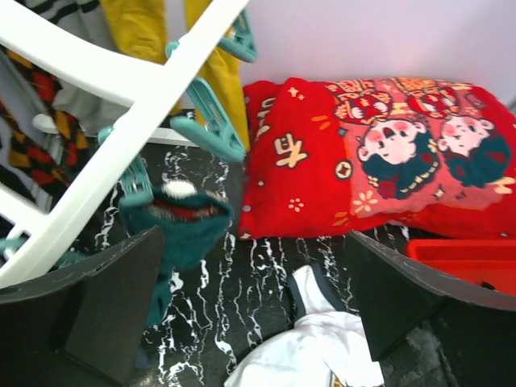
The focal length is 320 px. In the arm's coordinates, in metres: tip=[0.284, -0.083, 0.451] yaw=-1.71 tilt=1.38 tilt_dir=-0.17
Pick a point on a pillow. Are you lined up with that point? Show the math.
Pillow: at (357, 155)
Going straight down, the gripper lands at: (222, 335)
Offset right in the picture ≈ 0.214 m
Offset up in the picture ≈ 0.278 m
Picture right, in the arm's axes = (cos(yaw), sin(yaw)) = (cos(-1.71), sin(-1.71)) = (-0.139, -0.990)
Picture up, in the arm's axes = (-sin(yaw), cos(yaw)) = (0.990, -0.139)
Move = offset right * picture right + offset up * picture up = 0.214 * (-0.139, -0.990) + 0.278 * (0.990, -0.139) = (0.245, -0.251) m
New position = tip + move = (0.284, -0.083) + (0.245, -0.251) = (0.529, -0.334) m
Distance to move = sqrt(0.245^2 + (-0.251)^2) = 0.351 m
Lined up (within 0.02 m)? 0.351 >= 0.02, so no
